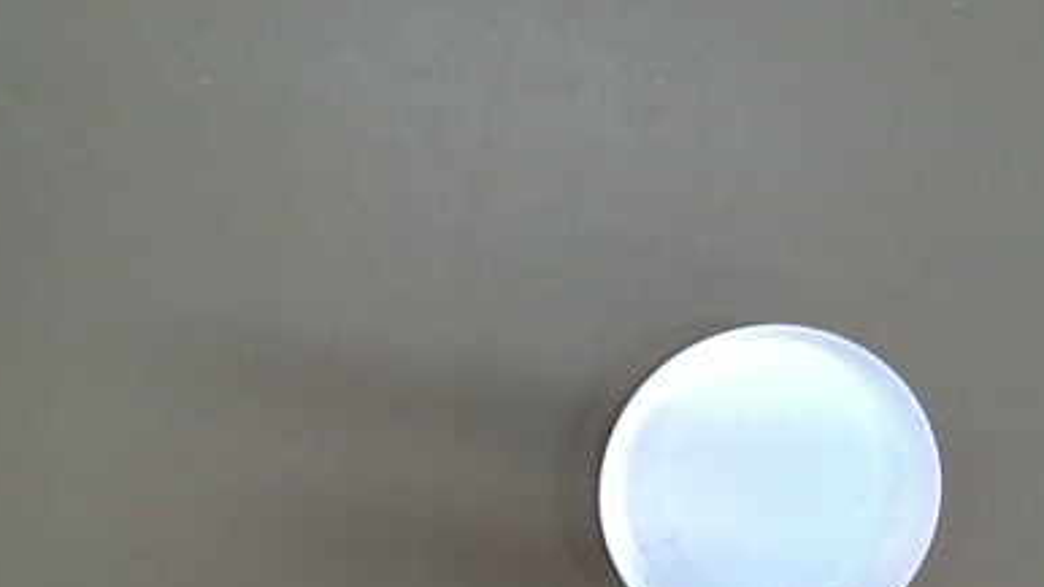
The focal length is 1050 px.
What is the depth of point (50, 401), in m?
0.583
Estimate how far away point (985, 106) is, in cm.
55.6
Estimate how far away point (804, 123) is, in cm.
55.8
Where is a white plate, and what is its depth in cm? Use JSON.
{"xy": [769, 488], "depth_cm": 57.8}
